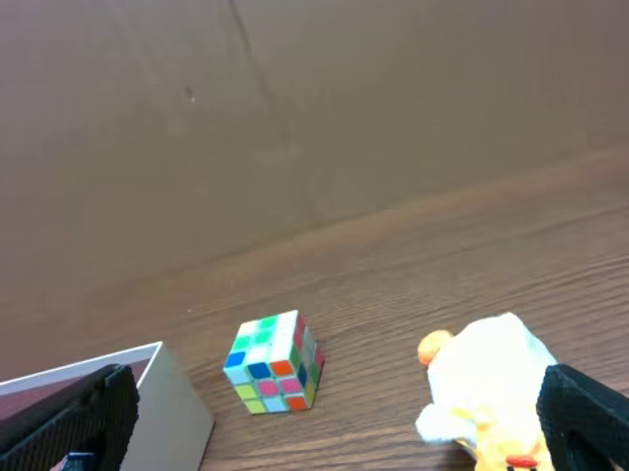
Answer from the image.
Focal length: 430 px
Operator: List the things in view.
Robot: Puzzle cube, yellow and white plush toy, white box, wood-grain surface, blue item, gripper fingers
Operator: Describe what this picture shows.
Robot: A gripper's two dark fingers reach over a brown wood-grain surface holding a colourful puzzle cube, a yellow and white plush toy, and a white open-topped box with something blue partly visible near the left finger.
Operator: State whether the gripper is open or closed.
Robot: The gripper is open.
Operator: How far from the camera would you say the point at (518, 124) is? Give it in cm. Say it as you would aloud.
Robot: Fifty-five centimetres.
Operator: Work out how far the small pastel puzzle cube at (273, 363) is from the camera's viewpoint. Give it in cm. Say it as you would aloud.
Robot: Thirty-two centimetres.
